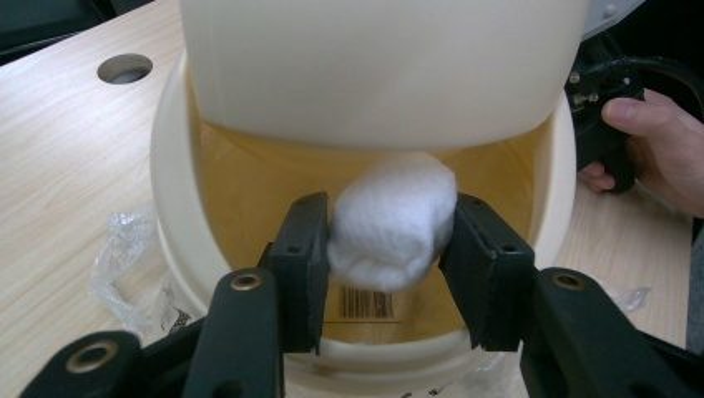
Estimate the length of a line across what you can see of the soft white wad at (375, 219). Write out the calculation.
Real span ≈ 3.1 cm
Edges: (333, 214), (451, 230)
Apparent span = √((451 - 333)² + (230 - 214)²) = 119 px
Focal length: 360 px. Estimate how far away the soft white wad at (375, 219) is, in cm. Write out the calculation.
Depth = focal length × real span / apparent span = 360 × 3.1 / 119 = 9.4 cm
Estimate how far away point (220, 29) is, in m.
0.072
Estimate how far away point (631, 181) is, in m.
0.292
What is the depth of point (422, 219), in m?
0.088
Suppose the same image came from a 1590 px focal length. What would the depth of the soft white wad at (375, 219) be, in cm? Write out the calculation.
Depth = focal length × real span / apparent span = 1590 × 3.1 / 119 = 41.4 cm
